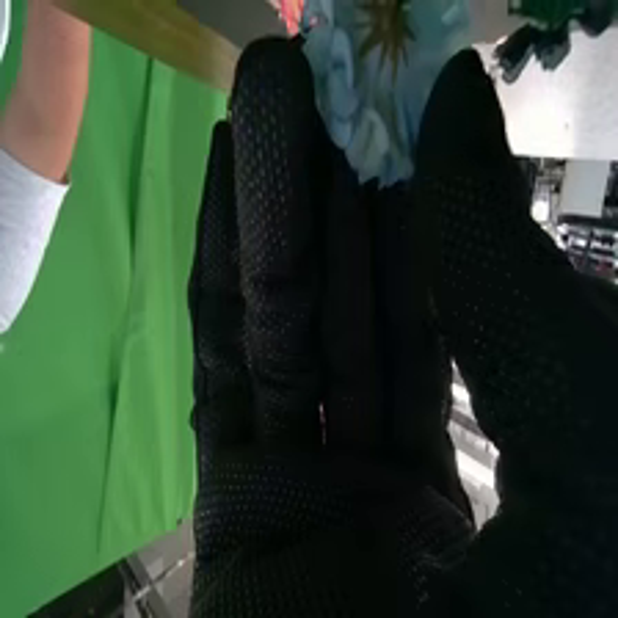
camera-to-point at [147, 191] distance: 36 in
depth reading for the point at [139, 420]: 41 in
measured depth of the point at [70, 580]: 39 in
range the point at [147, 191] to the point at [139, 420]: 17 in
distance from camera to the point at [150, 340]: 39 in
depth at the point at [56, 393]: 34 in
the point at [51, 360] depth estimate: 33 in
